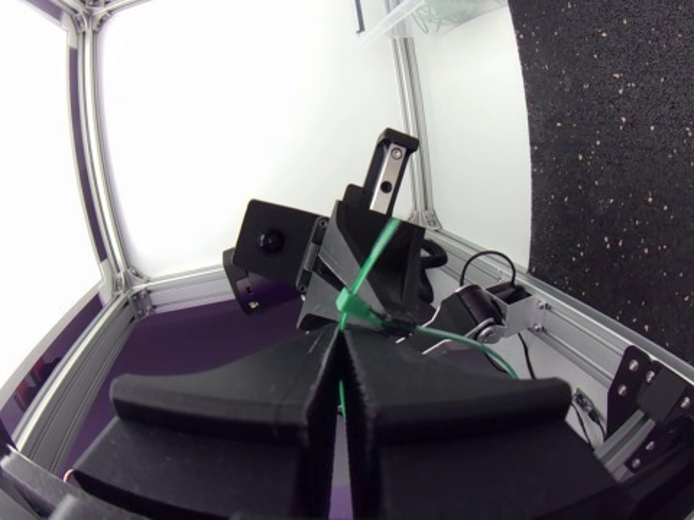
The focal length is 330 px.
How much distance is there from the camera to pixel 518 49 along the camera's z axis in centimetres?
35.1

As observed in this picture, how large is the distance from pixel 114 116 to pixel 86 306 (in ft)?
1.400

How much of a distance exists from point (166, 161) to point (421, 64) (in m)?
0.613

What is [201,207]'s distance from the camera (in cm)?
67.9

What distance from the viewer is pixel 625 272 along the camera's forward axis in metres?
0.285

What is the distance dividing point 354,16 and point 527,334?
0.778m

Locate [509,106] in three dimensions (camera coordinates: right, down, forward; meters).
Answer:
(0.255, -0.237, 0.427)

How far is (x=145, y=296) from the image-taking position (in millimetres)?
655

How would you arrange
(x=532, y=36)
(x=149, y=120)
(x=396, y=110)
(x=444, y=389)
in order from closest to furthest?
(x=444, y=389) < (x=532, y=36) < (x=149, y=120) < (x=396, y=110)

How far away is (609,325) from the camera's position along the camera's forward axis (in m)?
0.306

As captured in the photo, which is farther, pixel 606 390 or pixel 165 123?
pixel 165 123

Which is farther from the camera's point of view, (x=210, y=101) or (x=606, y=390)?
(x=210, y=101)

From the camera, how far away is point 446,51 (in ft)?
1.756

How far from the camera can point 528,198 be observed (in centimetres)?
44.8

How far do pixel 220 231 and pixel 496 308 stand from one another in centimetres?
58.5

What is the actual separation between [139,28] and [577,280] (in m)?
0.980

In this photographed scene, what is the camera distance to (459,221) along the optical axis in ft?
2.217

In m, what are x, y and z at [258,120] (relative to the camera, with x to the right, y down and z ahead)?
(-0.194, -0.303, 0.653)

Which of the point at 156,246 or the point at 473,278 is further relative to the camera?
the point at 156,246

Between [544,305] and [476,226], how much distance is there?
244 mm

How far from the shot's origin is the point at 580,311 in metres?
0.351

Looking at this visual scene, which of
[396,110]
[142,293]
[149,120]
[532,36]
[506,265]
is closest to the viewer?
[532,36]

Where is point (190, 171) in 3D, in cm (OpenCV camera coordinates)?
(-34.5, -19.3, 64.7)
